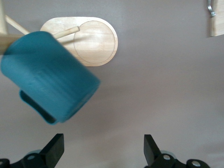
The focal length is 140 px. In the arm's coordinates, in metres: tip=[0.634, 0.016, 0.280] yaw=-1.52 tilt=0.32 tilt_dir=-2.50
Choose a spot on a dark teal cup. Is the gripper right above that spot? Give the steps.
Dark teal cup: at (49, 75)
Spot straight below the gripper: (93, 75)
Offset right in the image: about -0.055 m
Offset up in the image: about 0.076 m
Image right, in the arm's axes = (cos(yaw), sin(yaw)) = (cos(-1.52), sin(-1.52)) = (0.051, -0.999)
Image up, in the arm's axes = (-sin(yaw), cos(yaw)) = (0.999, 0.051)
Move = offset right * image right + offset up * image up = -0.055 * (0.051, -0.999) + 0.076 * (0.999, 0.051) = (0.073, 0.059) m
Target = tip + move = (0.634, 0.016) + (0.073, 0.059) = (0.707, 0.075) m
Distance to move = sqrt(0.073^2 + 0.059^2) = 0.094 m
Lined up (within 0.02 m)? 0.094 >= 0.02, so no
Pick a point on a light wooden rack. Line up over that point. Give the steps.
Light wooden rack: at (94, 42)
Spot straight below the gripper: (93, 75)
Offset right in the image: about 0.011 m
Offset up in the image: about 0.099 m
Image right, in the arm's axes = (cos(yaw), sin(yaw)) = (cos(-1.52), sin(-1.52)) = (0.051, -0.999)
Image up, in the arm's axes = (-sin(yaw), cos(yaw)) = (0.999, 0.051)
Move = offset right * image right + offset up * image up = 0.011 * (0.051, -0.999) + 0.099 * (0.999, 0.051) = (0.099, -0.006) m
Target = tip + move = (0.634, 0.016) + (0.099, -0.006) = (0.733, 0.010) m
Distance to move = sqrt(0.099^2 + (-0.006)^2) = 0.099 m
Lined up to begin with (within 0.02 m)? 0.099 >= 0.02, so no
